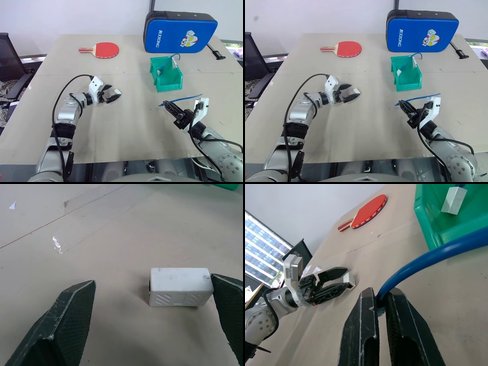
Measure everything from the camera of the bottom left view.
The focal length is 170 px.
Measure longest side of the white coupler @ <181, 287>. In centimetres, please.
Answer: 3.5
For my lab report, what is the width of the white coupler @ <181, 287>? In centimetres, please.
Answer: 2.5
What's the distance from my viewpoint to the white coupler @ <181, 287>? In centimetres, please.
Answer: 9.4
